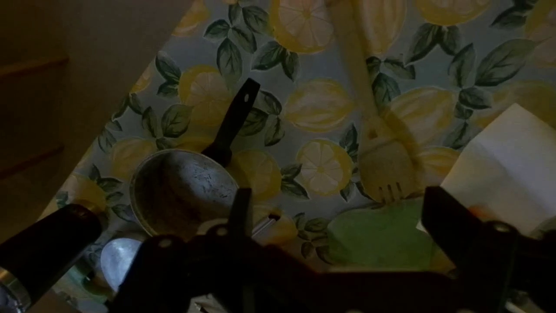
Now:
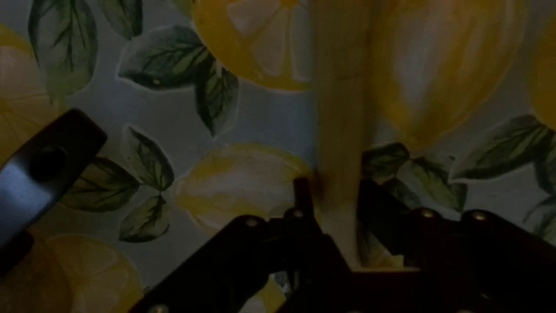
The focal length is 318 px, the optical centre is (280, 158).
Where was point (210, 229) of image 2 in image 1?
[303, 127]
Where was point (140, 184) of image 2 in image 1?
[268, 114]
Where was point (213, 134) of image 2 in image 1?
[293, 81]
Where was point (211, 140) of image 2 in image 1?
[293, 84]
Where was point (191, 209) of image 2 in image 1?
[292, 119]
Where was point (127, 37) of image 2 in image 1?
[252, 53]
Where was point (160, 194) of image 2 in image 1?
[277, 116]
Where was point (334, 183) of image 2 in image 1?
[350, 85]
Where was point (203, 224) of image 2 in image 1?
[299, 125]
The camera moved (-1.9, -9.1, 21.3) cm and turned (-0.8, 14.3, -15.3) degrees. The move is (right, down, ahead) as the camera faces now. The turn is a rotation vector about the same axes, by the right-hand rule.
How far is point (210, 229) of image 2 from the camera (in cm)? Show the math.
In image 1: (303, 127)
Lens distortion: small
With the camera's turn undone = (303, 127) rotated by (0.8, -14.3, 15.3) degrees = (232, 119)
Disparity in y = 119 - 229 = -110 px
Pixels from centre = 119 - 158 = -39 px
Depth = (focal length * move down - pixels from centre * move ahead) / disparity = (318 * (-9.1) - (-39) * 21.3) / (-110) = (-2893.8 - (-830.7)) / (-110) = -2063.1 / (-110) = 18.8 cm
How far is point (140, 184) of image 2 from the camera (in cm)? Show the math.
In image 1: (268, 114)
Lens distortion: small
With the camera's turn undone = (268, 114) rotated by (0.8, -14.3, 15.3) degrees = (200, 95)
Disparity in y = 95 - 184 = -89 px
Pixels from centre = 95 - 158 = -63 px
Depth = (focal length * move down - pixels from centre * move ahead) / disparity = (318 * (-9.1) - (-63) * 21.3) / (-89) = (-2893.8 - (-1341.9)) / (-89) = -1551.9 / (-89) = 17.4 cm
